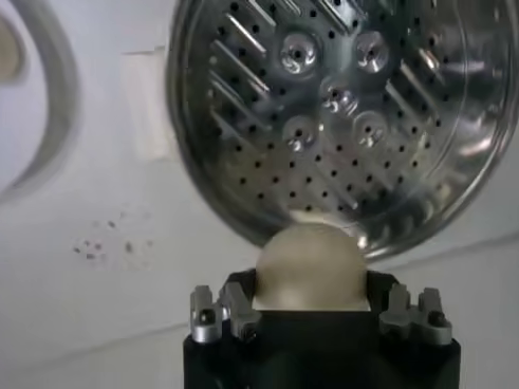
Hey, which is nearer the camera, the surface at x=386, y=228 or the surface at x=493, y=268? The surface at x=386, y=228.
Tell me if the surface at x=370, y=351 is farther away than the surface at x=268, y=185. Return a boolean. False
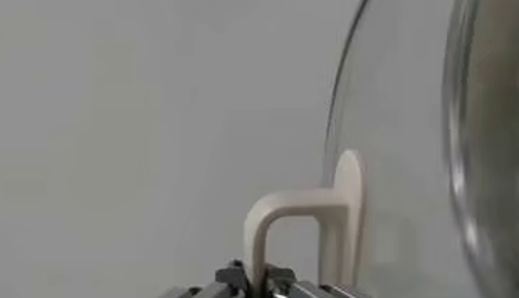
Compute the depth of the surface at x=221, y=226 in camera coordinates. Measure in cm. 57.5 cm.
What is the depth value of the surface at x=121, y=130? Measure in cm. 55.8 cm.
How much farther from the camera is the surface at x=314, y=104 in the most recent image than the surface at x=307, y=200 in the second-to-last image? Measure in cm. 19.9 cm.
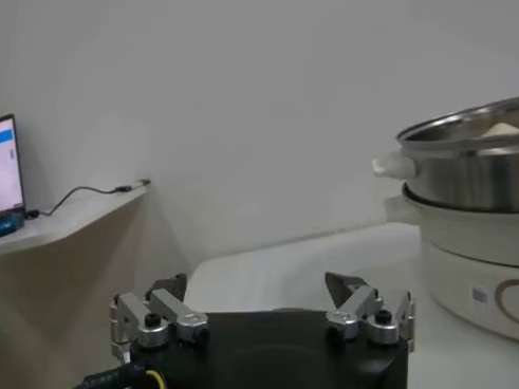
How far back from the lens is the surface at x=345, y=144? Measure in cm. 75.0 cm.
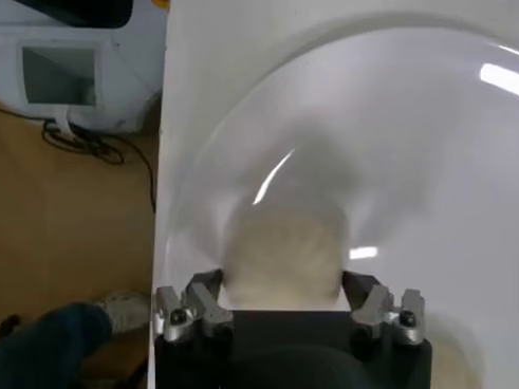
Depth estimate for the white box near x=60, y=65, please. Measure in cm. 79.3 cm.
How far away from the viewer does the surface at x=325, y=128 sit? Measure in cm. 23.8 cm.
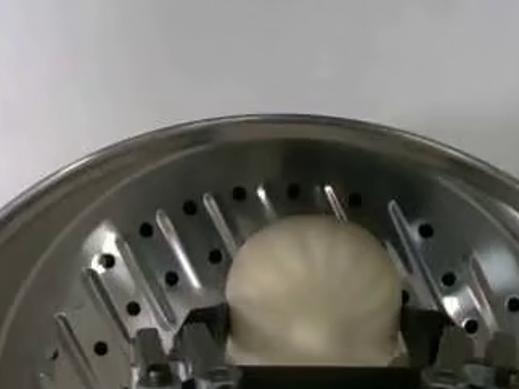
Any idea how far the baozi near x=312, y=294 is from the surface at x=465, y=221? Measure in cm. 8.1 cm.
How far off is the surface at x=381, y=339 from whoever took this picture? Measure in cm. 21.0 cm.
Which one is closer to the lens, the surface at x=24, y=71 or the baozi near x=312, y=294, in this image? The baozi near x=312, y=294.
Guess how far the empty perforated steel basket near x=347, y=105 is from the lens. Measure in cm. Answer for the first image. 33.2 cm.
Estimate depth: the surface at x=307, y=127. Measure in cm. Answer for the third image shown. 74.8 cm.
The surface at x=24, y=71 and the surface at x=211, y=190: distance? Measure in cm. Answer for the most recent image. 22.7 cm.
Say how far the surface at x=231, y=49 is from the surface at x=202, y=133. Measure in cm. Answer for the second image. 10.7 cm.
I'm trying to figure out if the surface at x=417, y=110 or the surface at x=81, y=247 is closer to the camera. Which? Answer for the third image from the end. The surface at x=417, y=110.
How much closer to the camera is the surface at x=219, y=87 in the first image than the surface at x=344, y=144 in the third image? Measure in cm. 43.0 cm.
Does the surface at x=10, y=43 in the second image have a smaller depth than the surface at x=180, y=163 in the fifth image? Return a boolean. False
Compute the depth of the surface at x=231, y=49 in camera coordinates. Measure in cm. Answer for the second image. 54.3 cm.
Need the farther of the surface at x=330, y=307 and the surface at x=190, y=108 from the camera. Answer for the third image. The surface at x=190, y=108.
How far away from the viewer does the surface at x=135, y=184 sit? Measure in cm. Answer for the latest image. 24.1 cm.
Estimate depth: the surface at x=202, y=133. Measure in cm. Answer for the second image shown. 55.7 cm.
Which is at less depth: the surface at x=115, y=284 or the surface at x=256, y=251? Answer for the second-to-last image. The surface at x=256, y=251.
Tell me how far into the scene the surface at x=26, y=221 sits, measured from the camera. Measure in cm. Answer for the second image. 57.4 cm.
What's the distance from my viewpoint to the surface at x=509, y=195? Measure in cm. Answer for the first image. 55.1 cm.
